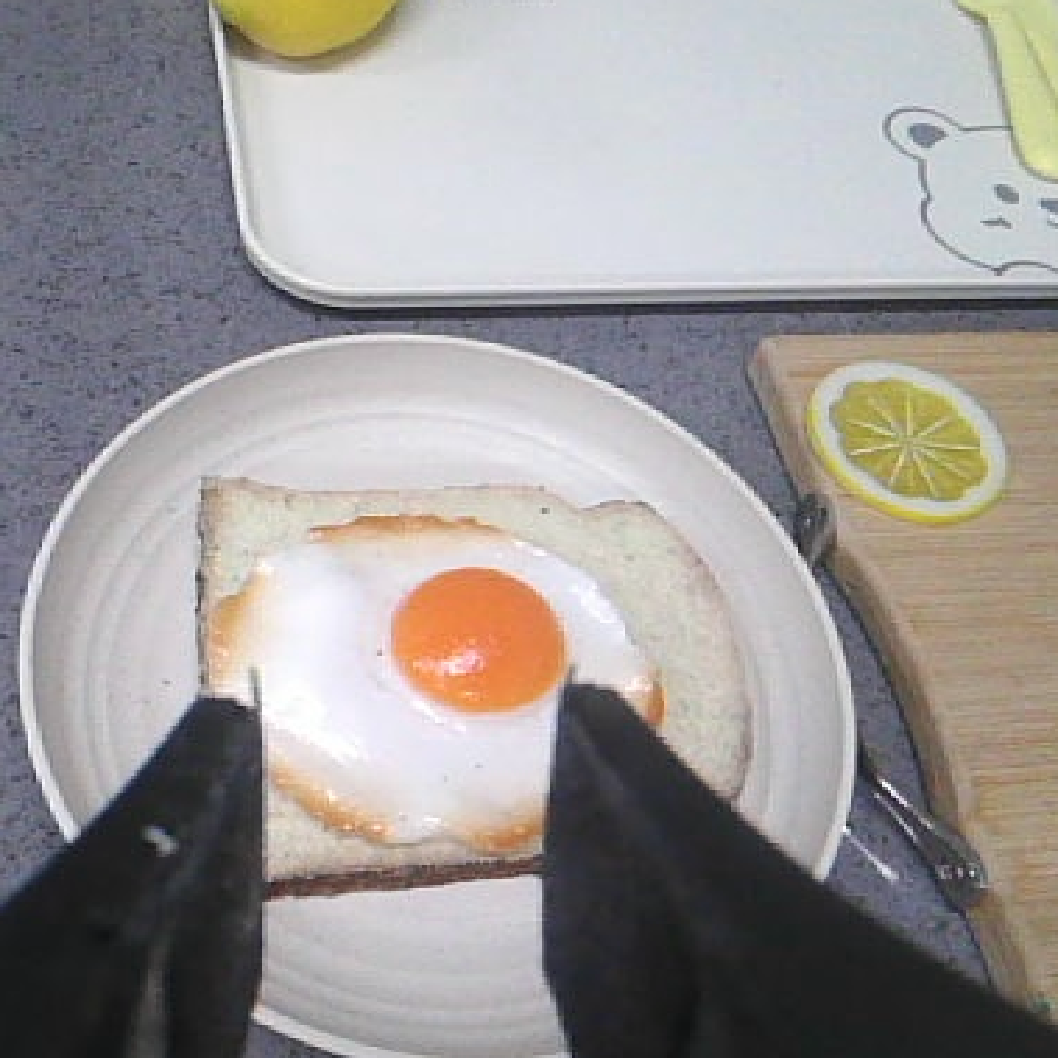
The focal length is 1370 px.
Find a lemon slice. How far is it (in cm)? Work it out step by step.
Pixel: (897, 431)
Edge pixels: (812, 393), (1000, 487)
Apparent size = √((1000 - 812)² + (487 - 393)²) = 210 px
True size ≈ 5.8 cm
Distance from the camera = focal length · true size / apparent size = 1370 · 5.8 / 210 = 37.8 cm
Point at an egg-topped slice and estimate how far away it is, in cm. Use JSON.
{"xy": [408, 649], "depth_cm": 32.3}
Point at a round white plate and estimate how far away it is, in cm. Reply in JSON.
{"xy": [420, 981], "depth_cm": 29.9}
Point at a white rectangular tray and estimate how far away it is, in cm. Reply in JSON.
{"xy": [688, 87], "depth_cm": 53.2}
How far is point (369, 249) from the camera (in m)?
0.448
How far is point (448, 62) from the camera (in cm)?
52.0
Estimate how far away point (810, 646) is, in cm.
34.5
